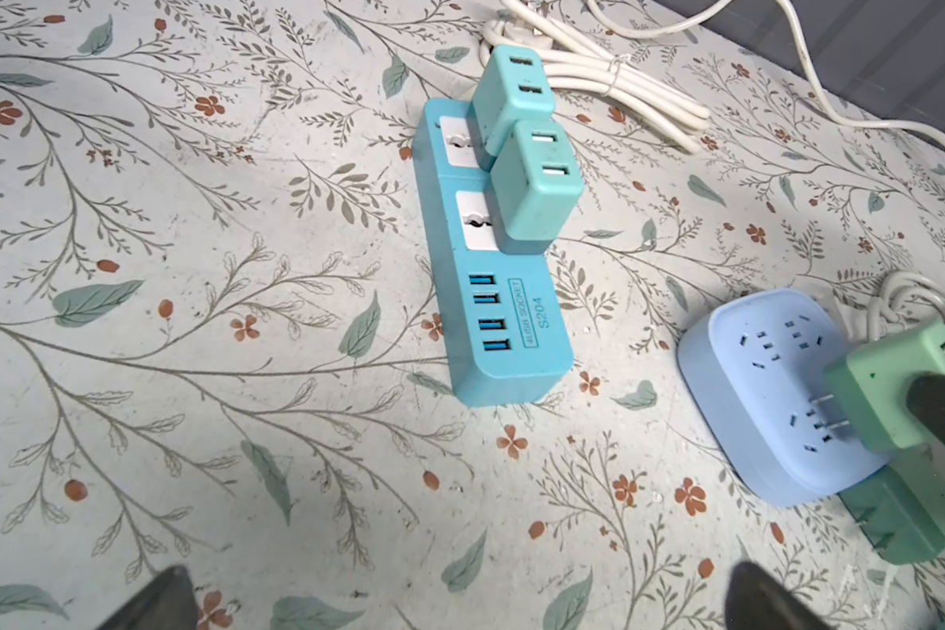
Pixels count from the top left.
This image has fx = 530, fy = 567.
If my eyes are on the mint-green plug and I'm where the camera is, should I glance left or right to spot the teal power strip? Answer in JSON. -> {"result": "left"}
With x increasing to the right across the image, is the x-coordinate of the mint-green plug greater than that of the teal power strip? Answer in JSON. -> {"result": "yes"}
